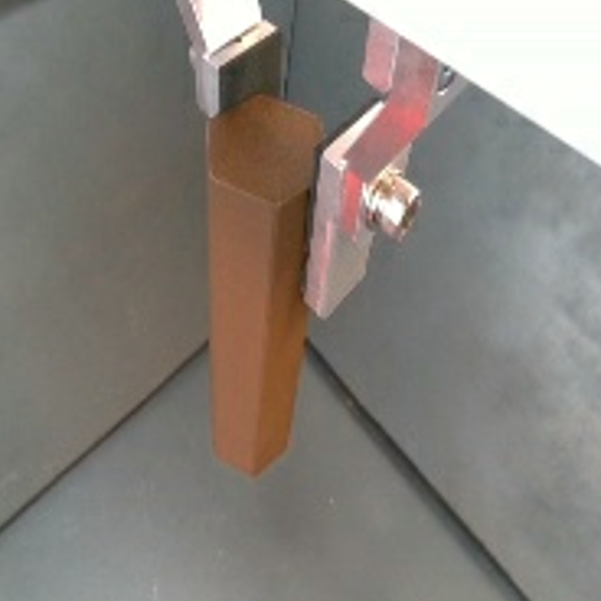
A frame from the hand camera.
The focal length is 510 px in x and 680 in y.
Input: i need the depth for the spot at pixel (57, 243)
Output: Roughly 12.8 inches.
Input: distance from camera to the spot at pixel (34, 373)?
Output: Roughly 12.6 inches.
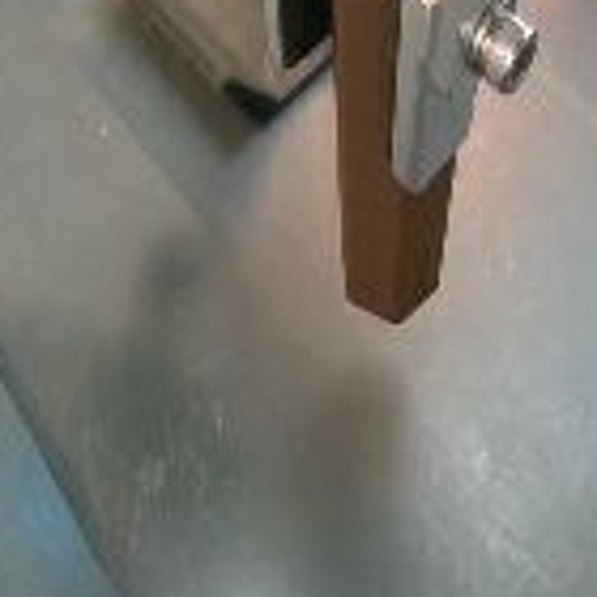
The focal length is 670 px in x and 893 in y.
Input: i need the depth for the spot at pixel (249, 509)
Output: Roughly 9.6 inches.
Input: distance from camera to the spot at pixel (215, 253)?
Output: Roughly 11.3 inches.
